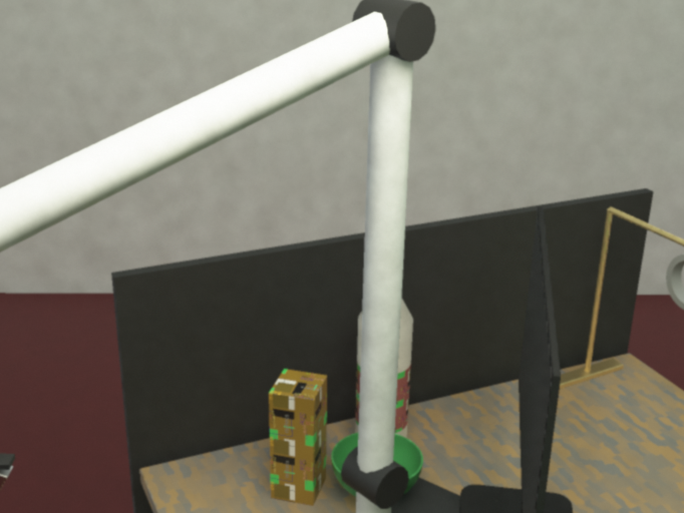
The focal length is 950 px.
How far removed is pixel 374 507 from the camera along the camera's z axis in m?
1.288

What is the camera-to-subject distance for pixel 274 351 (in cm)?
158.0

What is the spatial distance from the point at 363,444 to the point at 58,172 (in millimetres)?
604

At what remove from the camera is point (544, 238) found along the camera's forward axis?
1.333 meters

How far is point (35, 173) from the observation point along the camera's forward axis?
0.824 meters

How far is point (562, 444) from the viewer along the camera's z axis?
1.620m

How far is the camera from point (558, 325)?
5.993 feet

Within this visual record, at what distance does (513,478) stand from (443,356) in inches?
11.23

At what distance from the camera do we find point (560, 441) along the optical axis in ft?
5.341

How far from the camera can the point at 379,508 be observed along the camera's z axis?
1.291 metres

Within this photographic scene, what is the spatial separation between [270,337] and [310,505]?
281mm

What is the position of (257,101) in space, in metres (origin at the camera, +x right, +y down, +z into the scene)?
(-0.083, -0.151, 0.929)

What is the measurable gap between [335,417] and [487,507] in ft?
1.145

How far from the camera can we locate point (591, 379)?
181.7 cm

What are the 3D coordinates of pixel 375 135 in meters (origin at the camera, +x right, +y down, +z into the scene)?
(0.038, -0.137, 1.085)

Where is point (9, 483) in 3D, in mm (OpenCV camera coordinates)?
(-950, 649, 2705)
